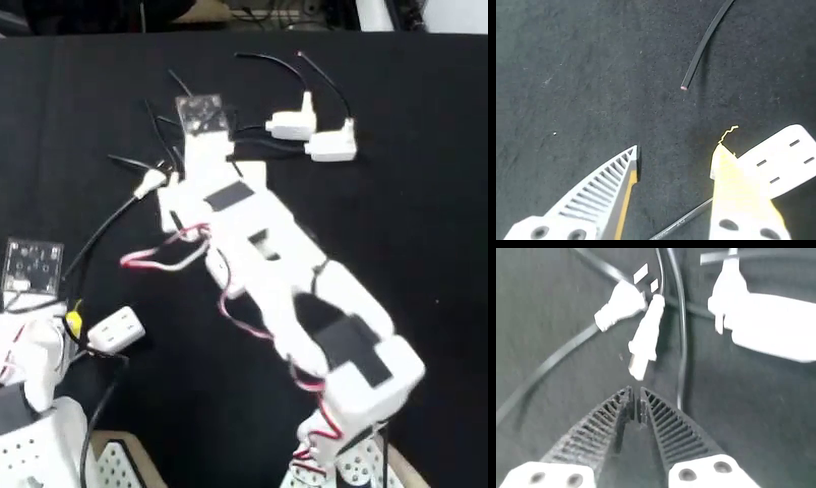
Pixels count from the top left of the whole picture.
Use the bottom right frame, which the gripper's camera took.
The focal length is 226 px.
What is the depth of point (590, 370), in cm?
17.7
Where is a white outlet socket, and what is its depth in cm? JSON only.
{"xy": [776, 323], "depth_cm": 13.4}
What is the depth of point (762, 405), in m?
0.149
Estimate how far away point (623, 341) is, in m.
0.171
